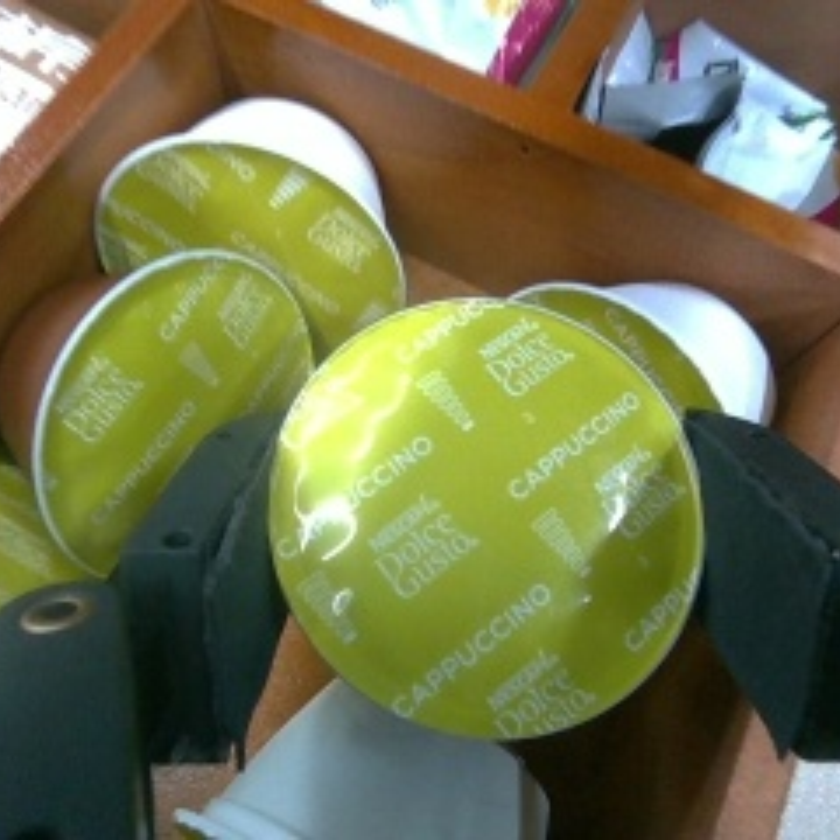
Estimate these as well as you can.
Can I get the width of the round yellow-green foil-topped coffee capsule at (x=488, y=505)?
The round yellow-green foil-topped coffee capsule at (x=488, y=505): about 0.05 m.
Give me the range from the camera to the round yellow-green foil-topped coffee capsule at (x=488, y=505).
Approximately 0.08 m.
